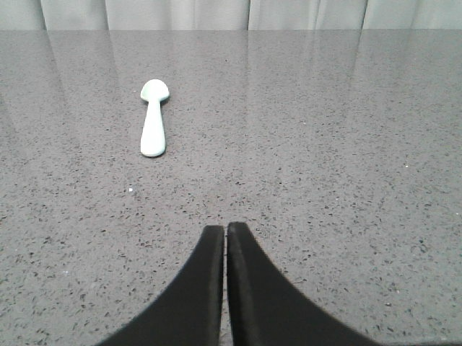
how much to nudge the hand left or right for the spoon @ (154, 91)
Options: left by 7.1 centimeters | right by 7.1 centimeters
left by 7.1 centimeters
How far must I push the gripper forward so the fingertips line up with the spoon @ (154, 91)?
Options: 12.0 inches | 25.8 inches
12.0 inches
